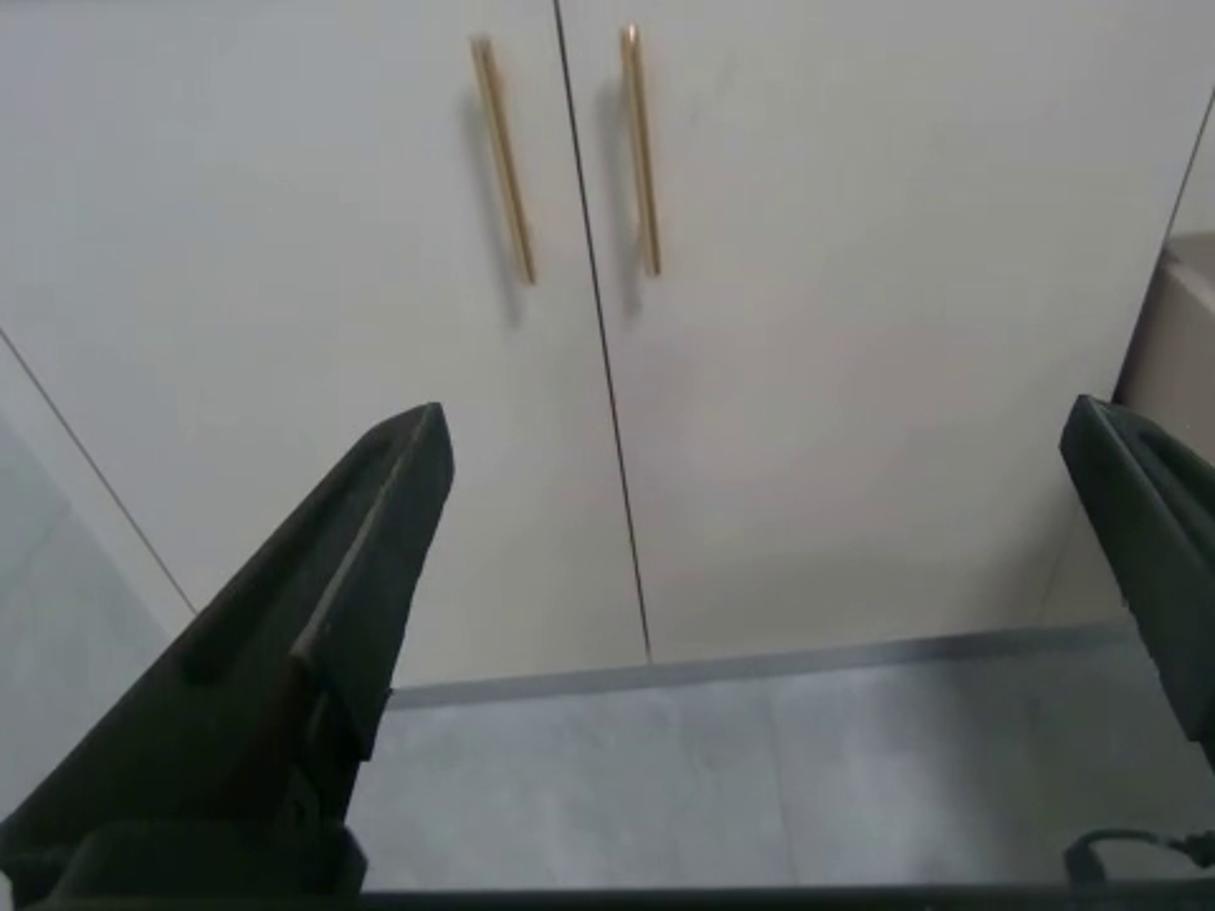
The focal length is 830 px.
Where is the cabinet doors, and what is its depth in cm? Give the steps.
Pixel: (578, 302)
Edge pixels: (19, 359), (596, 301)
Apparent size = √((596 − 19)² + (359 − 301)²) = 580 px
True size ≈ 39.1 cm
Depth = focal length × true size ÷ apparent size = 830 × 39.1 ÷ 580 = 56.0 cm
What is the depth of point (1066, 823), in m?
0.806
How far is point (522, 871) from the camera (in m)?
0.797
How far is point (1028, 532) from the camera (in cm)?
76.6
